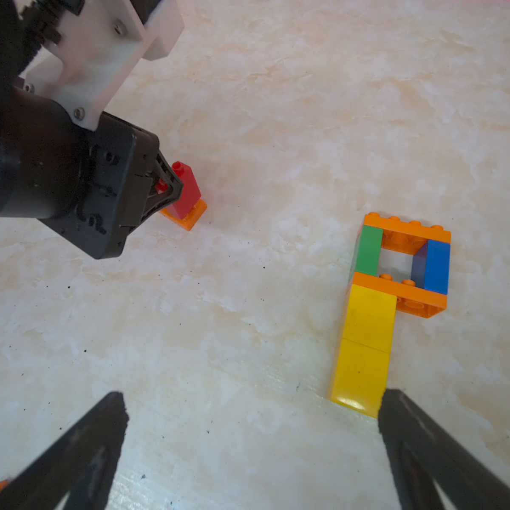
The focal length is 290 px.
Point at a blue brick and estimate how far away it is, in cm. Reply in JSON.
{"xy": [431, 261], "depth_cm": 21.4}
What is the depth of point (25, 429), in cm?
23.4
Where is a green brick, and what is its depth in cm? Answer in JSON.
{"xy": [368, 243], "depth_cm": 22.8}
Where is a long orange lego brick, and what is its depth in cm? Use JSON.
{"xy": [405, 236], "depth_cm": 23.0}
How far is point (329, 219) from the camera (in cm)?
27.5
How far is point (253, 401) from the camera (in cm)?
22.1
